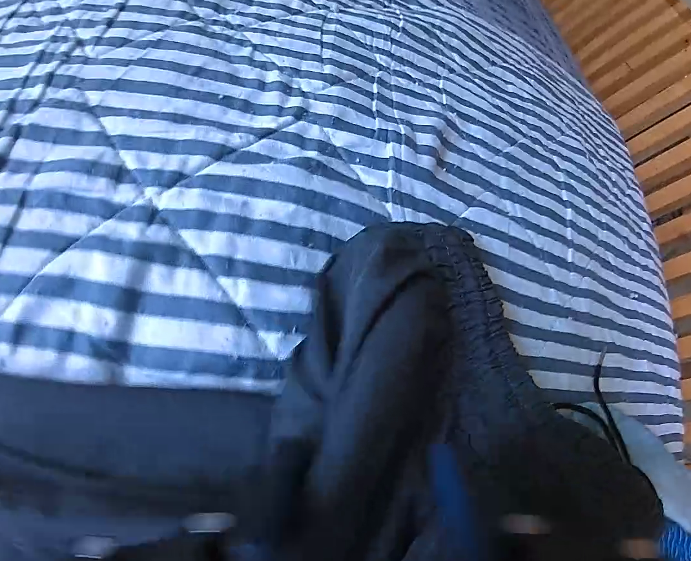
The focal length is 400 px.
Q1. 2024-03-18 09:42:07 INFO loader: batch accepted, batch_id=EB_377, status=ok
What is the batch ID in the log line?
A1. The batch ID is EB_377.

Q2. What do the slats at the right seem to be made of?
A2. The slats seem to be made of wood.

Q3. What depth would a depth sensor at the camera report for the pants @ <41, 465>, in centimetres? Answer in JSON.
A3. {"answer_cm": 11.5}

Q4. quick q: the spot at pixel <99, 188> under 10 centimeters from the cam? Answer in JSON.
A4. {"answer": false}

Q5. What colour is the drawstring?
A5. The drawstring is black.

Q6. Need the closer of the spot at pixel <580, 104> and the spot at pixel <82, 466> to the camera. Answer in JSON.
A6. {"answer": "spot at pixel <82, 466>"}

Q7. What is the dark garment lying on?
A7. It is lying on a quilted cover with stripes.

